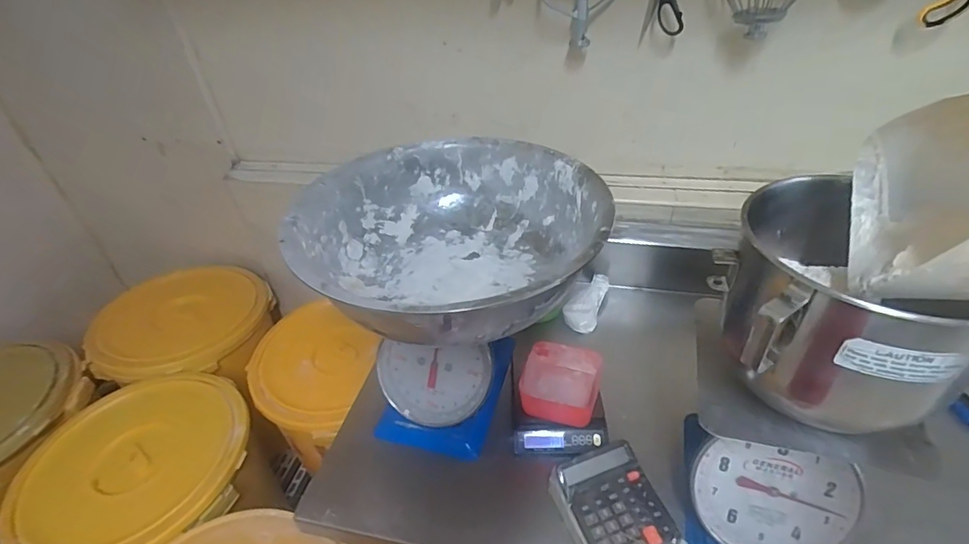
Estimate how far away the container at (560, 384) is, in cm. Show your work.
Opposite edges: (521, 373), (598, 392)
Real span: about 13.8 cm
Span in the image = sqrt((598 - 521)^2 + (392 - 373)^2) = 79 px
Focal length: about 480 px
Distance = focal length * real span / span in the image = 480 * 13.8 / 79 = 83.8 cm
